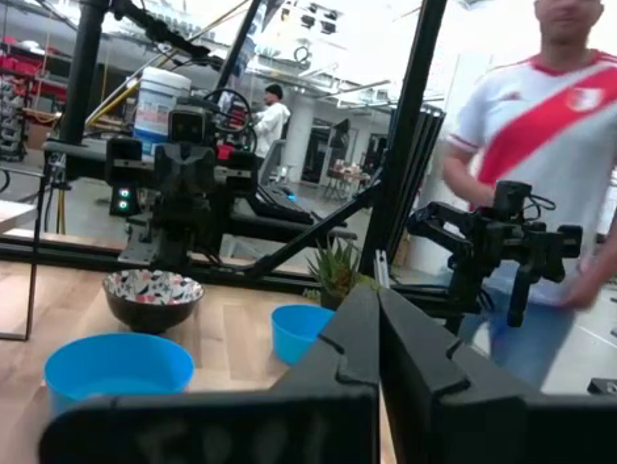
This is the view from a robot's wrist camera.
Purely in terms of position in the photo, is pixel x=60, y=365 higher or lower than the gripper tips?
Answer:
lower
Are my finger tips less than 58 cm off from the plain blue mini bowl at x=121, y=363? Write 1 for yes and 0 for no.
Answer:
1
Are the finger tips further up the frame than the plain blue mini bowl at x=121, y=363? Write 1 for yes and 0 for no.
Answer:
1
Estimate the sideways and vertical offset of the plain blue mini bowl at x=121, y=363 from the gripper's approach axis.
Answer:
22.4 cm to the left and 20.3 cm down
